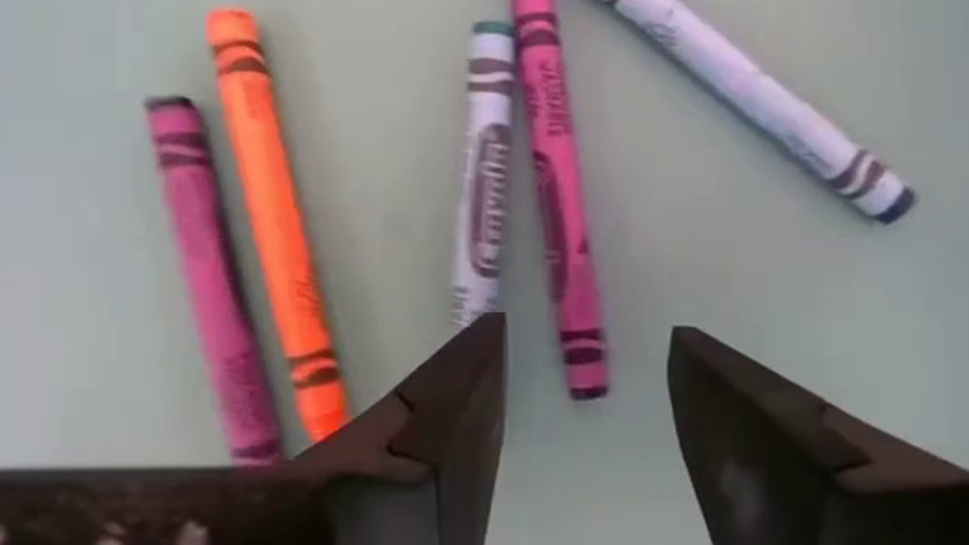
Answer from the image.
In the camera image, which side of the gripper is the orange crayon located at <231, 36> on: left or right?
Left.
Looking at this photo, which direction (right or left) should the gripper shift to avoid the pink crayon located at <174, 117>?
Right.
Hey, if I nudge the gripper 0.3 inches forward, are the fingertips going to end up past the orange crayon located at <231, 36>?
No.
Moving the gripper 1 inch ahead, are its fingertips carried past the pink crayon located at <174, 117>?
Yes.
